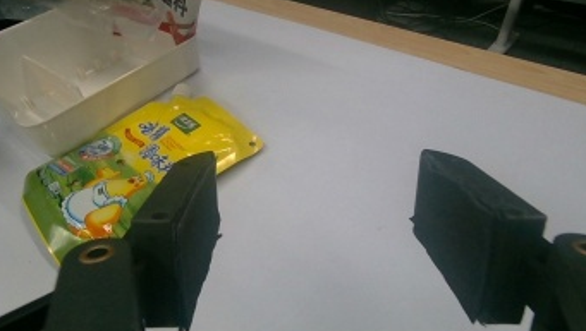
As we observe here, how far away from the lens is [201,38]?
540mm

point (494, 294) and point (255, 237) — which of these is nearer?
point (494, 294)

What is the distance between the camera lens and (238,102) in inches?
16.94

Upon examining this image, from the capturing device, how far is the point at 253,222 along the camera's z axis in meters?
0.315

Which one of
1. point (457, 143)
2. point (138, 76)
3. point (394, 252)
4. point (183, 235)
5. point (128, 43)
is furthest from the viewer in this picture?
point (128, 43)

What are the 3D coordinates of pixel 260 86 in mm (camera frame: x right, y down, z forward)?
(-40, -96, 449)

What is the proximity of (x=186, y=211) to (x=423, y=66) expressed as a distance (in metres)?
0.443

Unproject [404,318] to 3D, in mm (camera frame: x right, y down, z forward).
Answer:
(75, 102, 255)

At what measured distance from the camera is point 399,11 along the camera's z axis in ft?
6.404

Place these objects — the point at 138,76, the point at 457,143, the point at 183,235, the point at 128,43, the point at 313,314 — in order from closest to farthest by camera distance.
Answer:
the point at 183,235, the point at 313,314, the point at 457,143, the point at 138,76, the point at 128,43

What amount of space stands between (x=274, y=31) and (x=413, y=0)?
1.746m

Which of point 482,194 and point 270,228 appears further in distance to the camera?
point 270,228

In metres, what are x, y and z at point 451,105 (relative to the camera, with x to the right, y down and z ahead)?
(0.169, -0.065, 0.401)

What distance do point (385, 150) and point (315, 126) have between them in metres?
0.078

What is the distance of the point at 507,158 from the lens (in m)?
0.346

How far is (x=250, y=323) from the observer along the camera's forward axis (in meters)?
0.259

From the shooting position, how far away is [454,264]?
0.082m

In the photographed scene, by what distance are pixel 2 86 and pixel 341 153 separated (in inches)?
15.42

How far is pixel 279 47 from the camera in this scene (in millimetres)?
509

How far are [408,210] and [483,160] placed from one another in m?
0.095

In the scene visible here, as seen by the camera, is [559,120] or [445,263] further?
[559,120]

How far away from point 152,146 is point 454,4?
180.8 centimetres

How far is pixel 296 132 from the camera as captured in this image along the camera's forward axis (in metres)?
0.387
